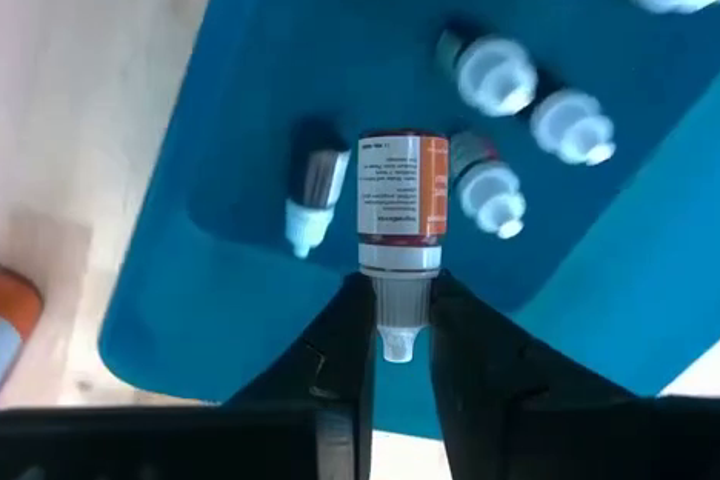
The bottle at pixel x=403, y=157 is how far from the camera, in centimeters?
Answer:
9.7 centimeters.
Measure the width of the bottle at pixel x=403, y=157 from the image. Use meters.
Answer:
0.016 meters.
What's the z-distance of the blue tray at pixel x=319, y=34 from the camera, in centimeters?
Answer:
16.0 centimeters.
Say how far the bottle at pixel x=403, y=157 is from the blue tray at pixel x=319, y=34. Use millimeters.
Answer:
81 millimeters.
